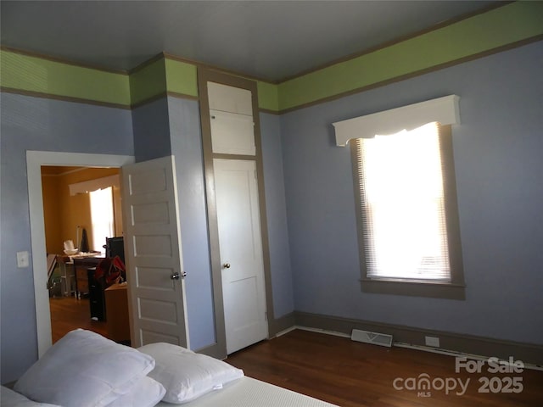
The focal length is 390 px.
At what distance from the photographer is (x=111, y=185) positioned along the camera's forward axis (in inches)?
276

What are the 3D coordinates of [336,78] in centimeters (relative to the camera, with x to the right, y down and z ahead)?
(69, -132, 416)

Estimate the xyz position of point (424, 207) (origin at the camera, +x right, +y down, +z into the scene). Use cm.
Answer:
(140, 3, 361)

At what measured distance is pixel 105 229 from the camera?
775cm

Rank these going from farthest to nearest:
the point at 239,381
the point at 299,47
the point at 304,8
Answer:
1. the point at 299,47
2. the point at 304,8
3. the point at 239,381

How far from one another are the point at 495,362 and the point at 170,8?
3.76 m

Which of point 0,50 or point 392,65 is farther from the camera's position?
point 392,65

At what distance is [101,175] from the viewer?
729cm

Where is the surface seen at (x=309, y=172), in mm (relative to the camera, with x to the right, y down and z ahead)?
(425, -349, 4438)

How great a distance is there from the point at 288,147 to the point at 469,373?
2.87 metres

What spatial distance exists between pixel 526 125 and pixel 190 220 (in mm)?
2933

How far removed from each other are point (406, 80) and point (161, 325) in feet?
10.4

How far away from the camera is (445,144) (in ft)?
11.3

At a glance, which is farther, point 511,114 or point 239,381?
point 511,114

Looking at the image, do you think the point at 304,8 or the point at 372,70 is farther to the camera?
the point at 372,70

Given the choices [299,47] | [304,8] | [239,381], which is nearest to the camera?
[239,381]

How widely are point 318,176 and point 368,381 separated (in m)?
2.12

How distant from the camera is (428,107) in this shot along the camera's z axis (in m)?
3.45

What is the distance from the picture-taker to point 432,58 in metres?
3.52

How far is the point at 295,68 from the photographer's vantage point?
168 inches

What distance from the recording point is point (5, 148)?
123 inches

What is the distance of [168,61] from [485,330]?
12.0ft

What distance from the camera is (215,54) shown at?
147 inches
